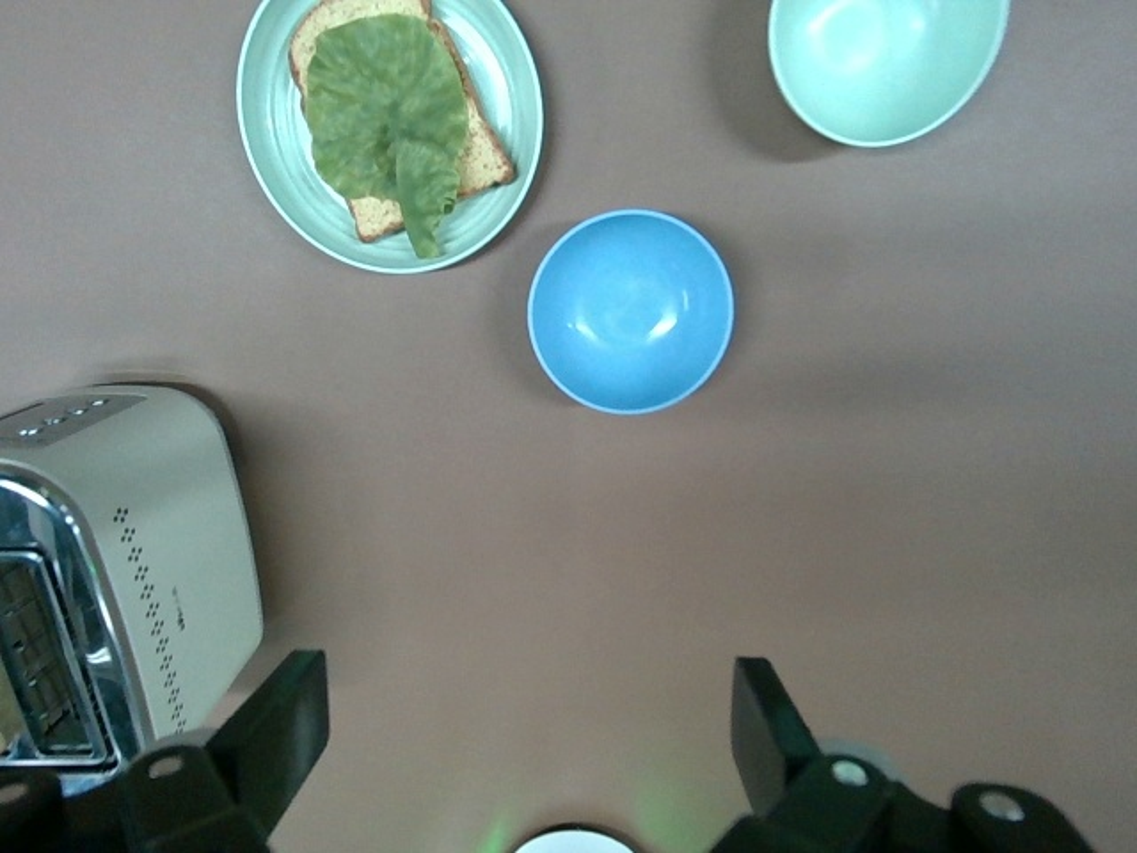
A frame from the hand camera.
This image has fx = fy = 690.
Compute the depth of the toaster at [132, 622] in camera coordinates. (Unit: millimetres)
Answer: 412
Determine whether the blue bowl at [629, 297] is narrower than 300 mm. Write 1 for yes and 0 for no.
Answer: 1
